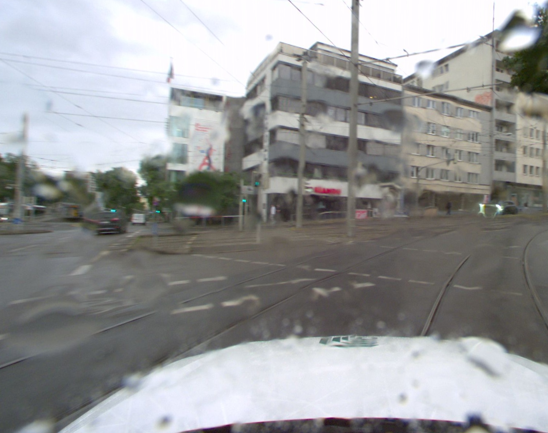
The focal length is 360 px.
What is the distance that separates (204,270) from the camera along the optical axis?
8733 millimetres

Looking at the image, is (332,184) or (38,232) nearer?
(38,232)

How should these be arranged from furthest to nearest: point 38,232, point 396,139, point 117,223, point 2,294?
point 396,139, point 38,232, point 117,223, point 2,294

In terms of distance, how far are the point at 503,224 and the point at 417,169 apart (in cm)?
2583

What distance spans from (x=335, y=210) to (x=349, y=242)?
24.5 meters

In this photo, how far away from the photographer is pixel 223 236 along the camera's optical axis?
18853mm

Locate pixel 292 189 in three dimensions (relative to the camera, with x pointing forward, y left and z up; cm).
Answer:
(3442, -204, 262)

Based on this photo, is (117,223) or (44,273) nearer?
(44,273)

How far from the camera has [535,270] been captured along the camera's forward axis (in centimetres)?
705

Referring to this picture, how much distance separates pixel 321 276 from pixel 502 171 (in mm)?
47479

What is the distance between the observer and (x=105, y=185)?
66.0 m

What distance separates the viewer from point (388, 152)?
38082mm

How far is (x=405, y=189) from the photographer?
41.6 metres

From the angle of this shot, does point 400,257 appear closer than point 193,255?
Yes

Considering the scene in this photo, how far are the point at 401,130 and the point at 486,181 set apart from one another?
15.6 m

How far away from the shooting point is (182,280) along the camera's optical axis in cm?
769

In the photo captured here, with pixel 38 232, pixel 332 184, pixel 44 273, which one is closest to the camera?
pixel 44 273

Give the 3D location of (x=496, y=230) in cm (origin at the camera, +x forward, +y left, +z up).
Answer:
(1591, -1104, -71)

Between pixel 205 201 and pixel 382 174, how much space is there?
1877cm

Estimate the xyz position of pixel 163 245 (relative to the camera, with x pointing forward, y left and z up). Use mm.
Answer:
(14826, 4055, -1091)

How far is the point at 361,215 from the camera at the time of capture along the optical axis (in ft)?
110

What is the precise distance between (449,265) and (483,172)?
42805 mm

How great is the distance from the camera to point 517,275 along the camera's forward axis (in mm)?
6698
